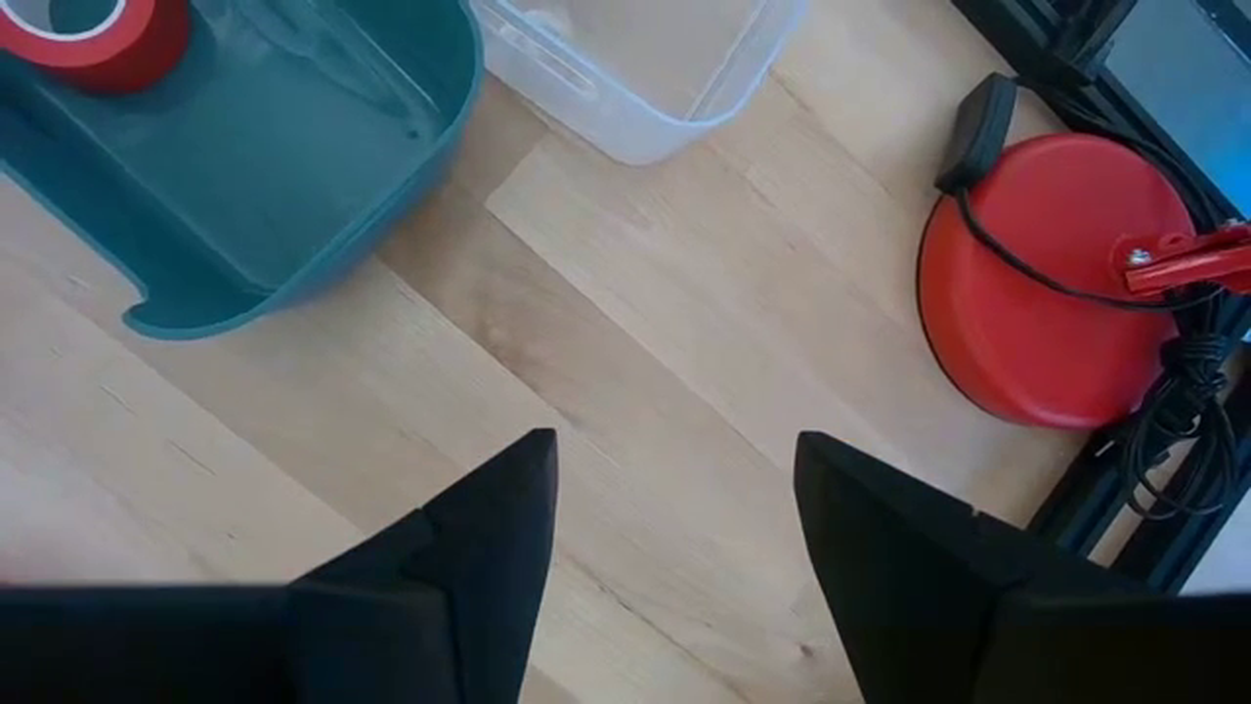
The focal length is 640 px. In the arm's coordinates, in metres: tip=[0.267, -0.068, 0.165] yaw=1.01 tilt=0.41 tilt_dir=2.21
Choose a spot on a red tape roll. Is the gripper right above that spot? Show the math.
Red tape roll: pixel (110, 59)
Going straight down, the gripper lands at: (583, 399)
Offset right in the picture ≈ -0.178 m
Offset up in the picture ≈ 0.128 m
Picture right, in the arm's axes = (cos(yaw), sin(yaw)) = (cos(1.01), sin(1.01)) = (0.532, 0.847)
Picture up, in the arm's axes = (-sin(yaw), cos(yaw)) = (-0.847, 0.532)
Move = offset right * picture right + offset up * picture up = -0.178 * (0.532, 0.847) + 0.128 * (-0.847, 0.532) = (-0.203, -0.083) m
New position = tip + move = (0.267, -0.068) + (-0.203, -0.083) = (0.064, -0.151) m
Length of the move = sqrt((-0.203)^2 + (-0.083)^2) = 0.219 m
Lined up (within 0.02 m)? 0.219 >= 0.02, so no
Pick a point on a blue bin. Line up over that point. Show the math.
Blue bin: pixel (237, 176)
Going straight down, the gripper lands at: (583, 399)
Offset right in the picture ≈ -0.145 m
Offset up in the picture ≈ 0.094 m
Picture right, in the arm's axes = (cos(yaw), sin(yaw)) = (cos(1.01), sin(1.01)) = (0.532, 0.847)
Picture up, in the arm's axes = (-sin(yaw), cos(yaw)) = (-0.847, 0.532)
Move = offset right * picture right + offset up * picture up = -0.145 * (0.532, 0.847) + 0.094 * (-0.847, 0.532) = (-0.157, -0.073) m
New position = tip + move = (0.267, -0.068) + (-0.157, -0.073) = (0.110, -0.141) m
Length of the move = sqrt((-0.157)^2 + (-0.073)^2) = 0.173 m
Already lined up (within 0.02 m)? 0.173 >= 0.02, so no
